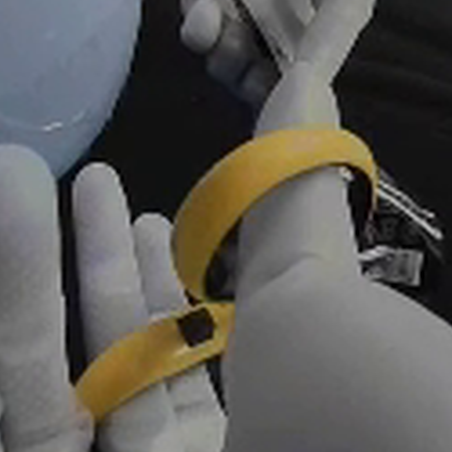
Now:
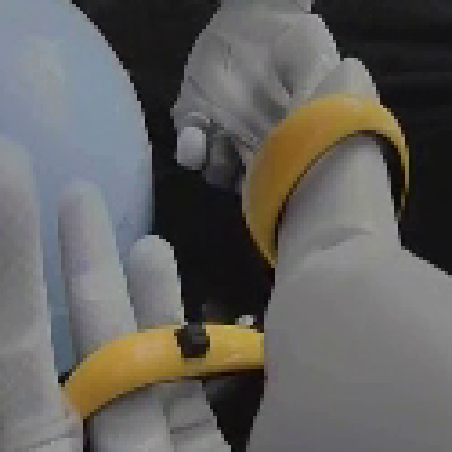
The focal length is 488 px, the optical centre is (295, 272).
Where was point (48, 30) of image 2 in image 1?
out of view
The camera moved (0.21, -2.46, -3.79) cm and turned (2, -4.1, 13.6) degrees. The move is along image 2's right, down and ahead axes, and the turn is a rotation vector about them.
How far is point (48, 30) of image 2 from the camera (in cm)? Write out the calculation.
In image 1: out of view, so can't triangulate
Depth by eye ≈ 18.7 cm
